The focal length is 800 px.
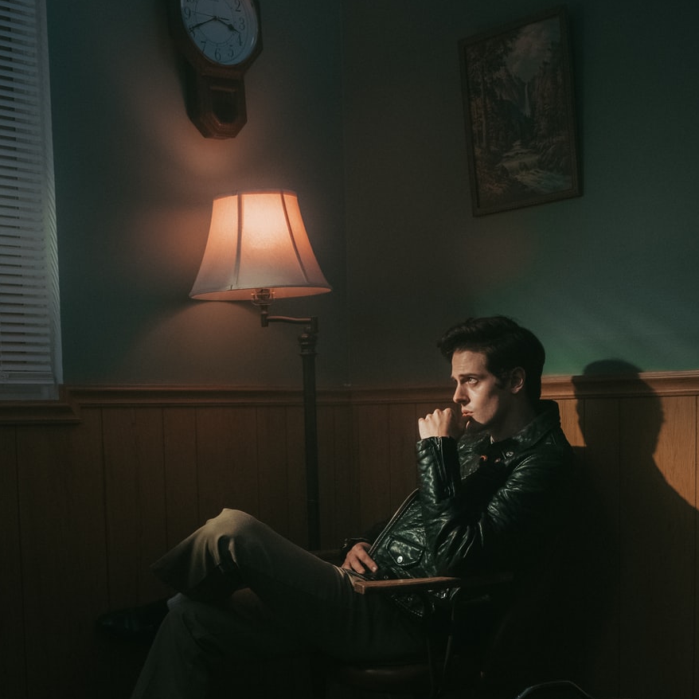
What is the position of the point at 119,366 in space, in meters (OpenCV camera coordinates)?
(-0.68, 0.05, 2.41)

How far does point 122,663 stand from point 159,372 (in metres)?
0.85

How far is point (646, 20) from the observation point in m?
2.20

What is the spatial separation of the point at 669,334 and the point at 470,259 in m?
0.74

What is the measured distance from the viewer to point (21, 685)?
2.15 m

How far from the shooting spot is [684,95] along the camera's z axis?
2126 mm

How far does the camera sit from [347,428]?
3.03 meters

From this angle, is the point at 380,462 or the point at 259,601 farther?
the point at 380,462

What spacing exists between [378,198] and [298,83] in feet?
1.65

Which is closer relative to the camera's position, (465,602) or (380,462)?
(465,602)

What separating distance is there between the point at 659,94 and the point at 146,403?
1712 mm

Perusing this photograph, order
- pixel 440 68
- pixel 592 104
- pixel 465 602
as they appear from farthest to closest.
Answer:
1. pixel 440 68
2. pixel 592 104
3. pixel 465 602

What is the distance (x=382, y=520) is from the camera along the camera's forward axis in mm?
2614

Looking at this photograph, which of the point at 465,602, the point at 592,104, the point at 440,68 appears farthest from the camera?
the point at 440,68

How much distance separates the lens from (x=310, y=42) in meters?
2.96

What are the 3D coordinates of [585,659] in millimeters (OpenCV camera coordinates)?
(675, 887, 2292)

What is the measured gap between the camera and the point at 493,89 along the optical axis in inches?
101

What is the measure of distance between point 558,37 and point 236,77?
3.35 ft

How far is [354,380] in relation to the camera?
3029 millimetres

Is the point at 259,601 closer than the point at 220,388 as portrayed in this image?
Yes

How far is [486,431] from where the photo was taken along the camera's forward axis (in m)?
2.29

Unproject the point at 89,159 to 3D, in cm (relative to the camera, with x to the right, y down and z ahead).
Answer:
(-76, -55, 236)

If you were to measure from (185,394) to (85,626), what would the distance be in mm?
722
